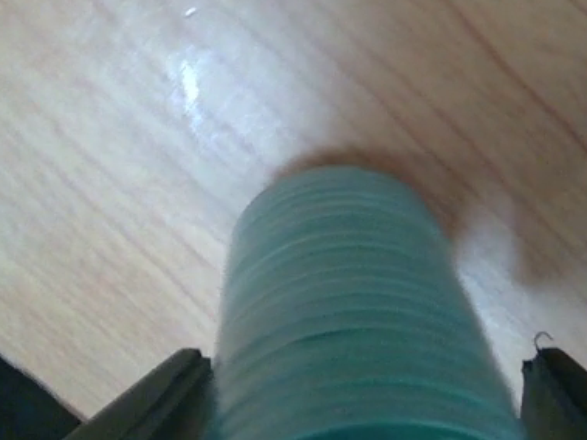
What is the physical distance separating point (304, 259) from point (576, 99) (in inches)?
1.97

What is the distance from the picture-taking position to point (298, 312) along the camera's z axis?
8.0 cm

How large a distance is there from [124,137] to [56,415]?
0.257 ft

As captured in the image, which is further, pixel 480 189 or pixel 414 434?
pixel 480 189

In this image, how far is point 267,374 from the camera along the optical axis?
0.243 ft

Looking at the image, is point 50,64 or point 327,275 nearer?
point 327,275

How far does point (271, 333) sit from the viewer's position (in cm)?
7.9

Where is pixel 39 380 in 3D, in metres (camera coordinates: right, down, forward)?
(-0.058, 0.036, 0.150)

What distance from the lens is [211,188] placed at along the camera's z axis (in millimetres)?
116

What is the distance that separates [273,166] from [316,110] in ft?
0.045

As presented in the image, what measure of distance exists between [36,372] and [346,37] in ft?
0.347

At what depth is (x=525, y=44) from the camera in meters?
0.090

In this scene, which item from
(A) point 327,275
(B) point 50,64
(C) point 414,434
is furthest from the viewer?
(B) point 50,64

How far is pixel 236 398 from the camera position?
0.245 feet

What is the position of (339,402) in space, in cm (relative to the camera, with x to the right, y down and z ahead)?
(0.5, 1.9, 6.6)

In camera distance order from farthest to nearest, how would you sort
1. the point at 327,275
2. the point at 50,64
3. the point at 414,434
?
the point at 50,64
the point at 327,275
the point at 414,434

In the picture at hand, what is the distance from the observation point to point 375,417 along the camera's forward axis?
0.064 meters

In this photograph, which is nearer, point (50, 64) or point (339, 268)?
point (339, 268)

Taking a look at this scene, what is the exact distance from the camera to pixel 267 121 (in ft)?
0.351

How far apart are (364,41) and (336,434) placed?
0.061m

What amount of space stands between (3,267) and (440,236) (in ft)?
0.306

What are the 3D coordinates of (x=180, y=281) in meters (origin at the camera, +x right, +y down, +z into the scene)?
(-0.022, 0.012, 0.127)

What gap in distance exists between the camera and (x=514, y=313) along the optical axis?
11.1cm
